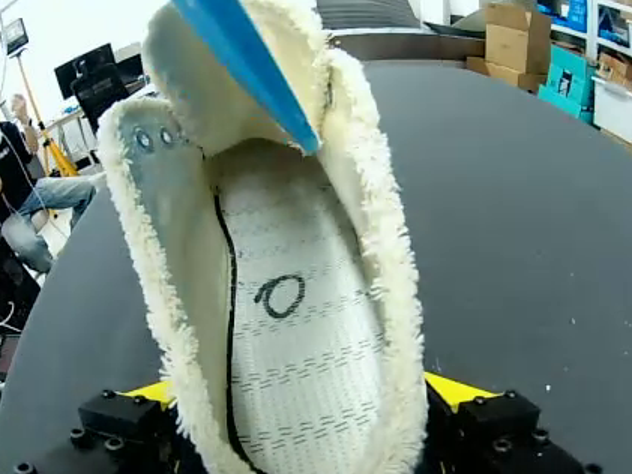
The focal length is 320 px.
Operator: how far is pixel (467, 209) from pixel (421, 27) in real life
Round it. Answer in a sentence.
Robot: The estimated distance from pixel (467, 209) to pixel (421, 27) is 306 centimeters.
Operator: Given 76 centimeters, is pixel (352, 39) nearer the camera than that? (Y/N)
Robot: N
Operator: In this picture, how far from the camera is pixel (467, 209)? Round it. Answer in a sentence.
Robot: The distance from the camera to pixel (467, 209) is 19 centimeters.
